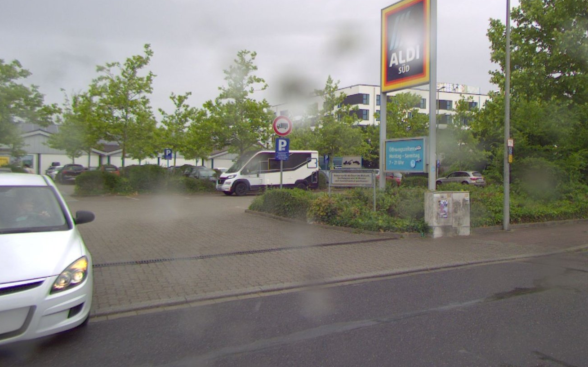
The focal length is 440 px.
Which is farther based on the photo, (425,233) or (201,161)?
(201,161)

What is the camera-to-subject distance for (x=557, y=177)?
15127 millimetres

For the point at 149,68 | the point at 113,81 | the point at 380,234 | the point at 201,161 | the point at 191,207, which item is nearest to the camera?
the point at 380,234

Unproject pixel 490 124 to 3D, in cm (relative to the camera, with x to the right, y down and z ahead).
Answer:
(912, -263, 1969)

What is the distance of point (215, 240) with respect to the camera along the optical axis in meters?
9.24

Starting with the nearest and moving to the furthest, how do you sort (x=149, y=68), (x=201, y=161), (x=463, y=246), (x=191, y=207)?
(x=463, y=246)
(x=191, y=207)
(x=149, y=68)
(x=201, y=161)

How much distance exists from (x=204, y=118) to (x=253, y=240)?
21.4 meters

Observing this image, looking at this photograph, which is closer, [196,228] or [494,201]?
[196,228]

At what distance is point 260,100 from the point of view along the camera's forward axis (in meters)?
30.3

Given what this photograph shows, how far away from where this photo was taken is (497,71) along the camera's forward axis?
20.6 m

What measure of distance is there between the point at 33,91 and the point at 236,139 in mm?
11297

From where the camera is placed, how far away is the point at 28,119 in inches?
1049

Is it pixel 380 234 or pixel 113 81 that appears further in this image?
pixel 113 81

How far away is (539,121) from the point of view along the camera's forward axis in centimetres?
1584

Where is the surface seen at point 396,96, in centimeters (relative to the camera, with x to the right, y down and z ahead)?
(902, -730, 3792)

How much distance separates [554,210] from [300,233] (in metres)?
8.16

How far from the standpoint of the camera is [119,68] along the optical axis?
2640 centimetres

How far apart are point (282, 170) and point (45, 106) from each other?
1386 centimetres

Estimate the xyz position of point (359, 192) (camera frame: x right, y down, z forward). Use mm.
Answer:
(2062, 260, 13654)

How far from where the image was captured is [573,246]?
923cm

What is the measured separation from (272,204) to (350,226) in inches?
124

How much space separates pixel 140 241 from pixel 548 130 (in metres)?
14.1

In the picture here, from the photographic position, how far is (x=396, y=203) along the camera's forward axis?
11.9m
